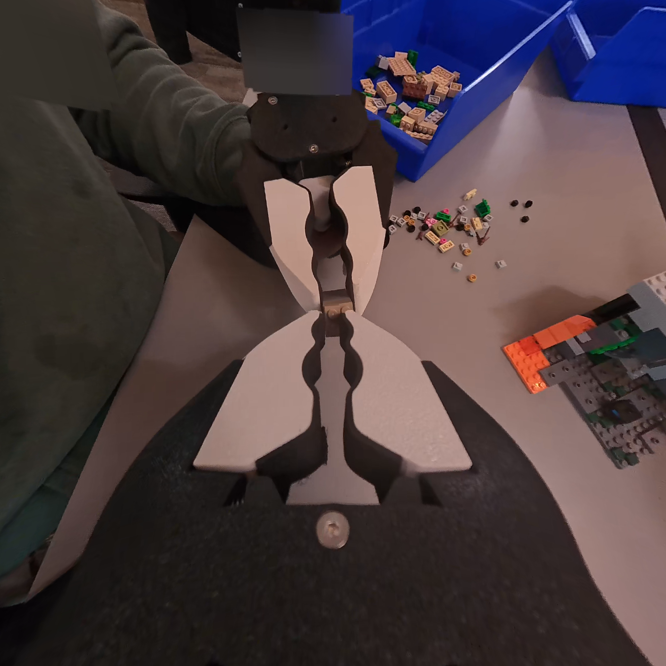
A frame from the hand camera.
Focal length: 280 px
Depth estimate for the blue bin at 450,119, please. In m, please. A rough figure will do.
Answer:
0.28 meters, roughly.
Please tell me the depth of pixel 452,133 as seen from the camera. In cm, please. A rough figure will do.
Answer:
32 centimeters.
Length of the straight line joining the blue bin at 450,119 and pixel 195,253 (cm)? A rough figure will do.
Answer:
I get 29 centimeters.
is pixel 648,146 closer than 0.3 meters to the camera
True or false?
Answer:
false
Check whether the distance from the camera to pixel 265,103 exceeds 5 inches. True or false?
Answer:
true
